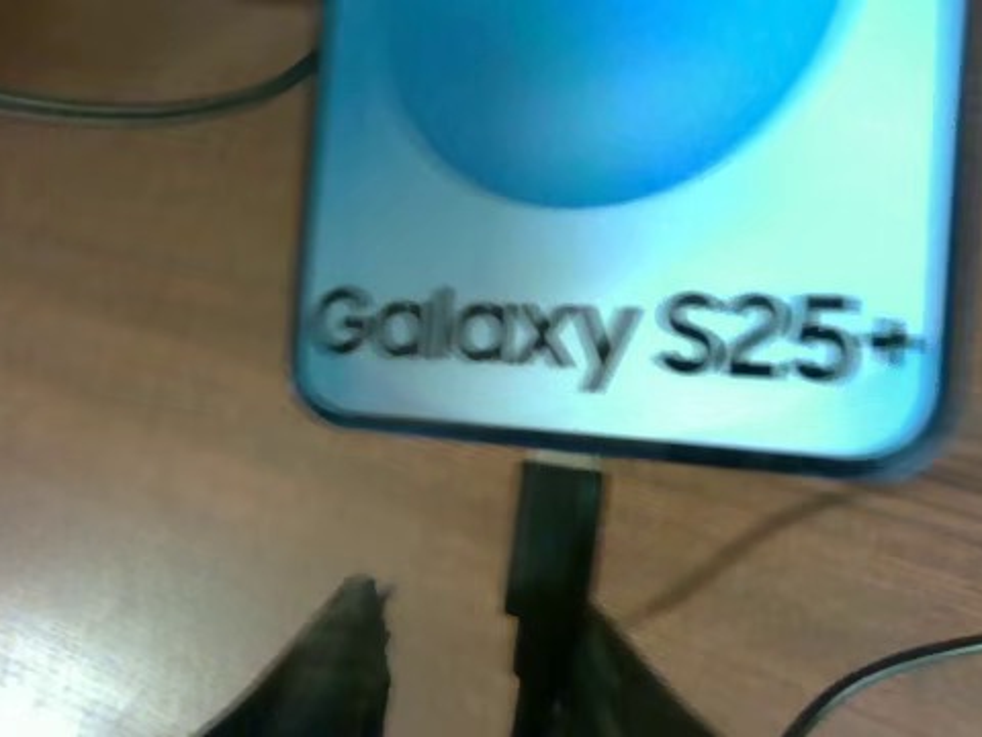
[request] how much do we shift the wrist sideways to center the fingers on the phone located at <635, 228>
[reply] 1.9 cm to the right
